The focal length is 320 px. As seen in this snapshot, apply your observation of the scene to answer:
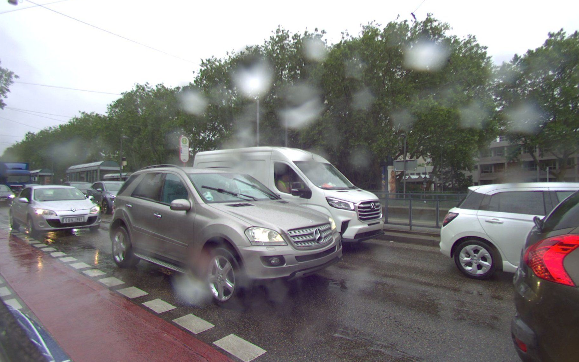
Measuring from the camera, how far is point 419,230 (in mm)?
8509

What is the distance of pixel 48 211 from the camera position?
29.6ft

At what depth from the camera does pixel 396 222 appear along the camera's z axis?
356 inches

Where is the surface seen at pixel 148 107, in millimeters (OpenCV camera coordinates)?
(-26746, -13547, 60230)

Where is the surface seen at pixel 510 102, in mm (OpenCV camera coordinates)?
(30920, -10688, 44284)

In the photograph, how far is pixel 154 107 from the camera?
172ft

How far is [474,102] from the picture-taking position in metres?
29.9

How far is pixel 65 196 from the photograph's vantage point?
426 inches

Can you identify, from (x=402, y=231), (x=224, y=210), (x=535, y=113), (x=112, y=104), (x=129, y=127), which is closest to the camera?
(x=224, y=210)

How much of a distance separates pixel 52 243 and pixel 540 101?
4997cm

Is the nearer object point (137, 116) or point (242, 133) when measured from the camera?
point (242, 133)

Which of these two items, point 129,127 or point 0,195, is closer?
point 0,195

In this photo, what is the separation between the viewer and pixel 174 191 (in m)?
4.53

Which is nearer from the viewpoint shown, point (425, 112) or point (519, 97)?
point (425, 112)

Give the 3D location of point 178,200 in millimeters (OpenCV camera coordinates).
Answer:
(-1476, 252, 4252)

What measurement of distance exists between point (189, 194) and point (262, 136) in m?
38.2

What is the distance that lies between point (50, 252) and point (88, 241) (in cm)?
122

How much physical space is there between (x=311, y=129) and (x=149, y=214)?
101ft

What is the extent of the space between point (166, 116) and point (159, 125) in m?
2.08

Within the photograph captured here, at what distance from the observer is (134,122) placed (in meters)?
55.7

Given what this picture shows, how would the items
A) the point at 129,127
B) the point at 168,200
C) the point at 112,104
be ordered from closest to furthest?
1. the point at 168,200
2. the point at 129,127
3. the point at 112,104

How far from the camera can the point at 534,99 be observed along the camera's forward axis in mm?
39618

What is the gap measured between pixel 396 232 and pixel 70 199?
9362mm
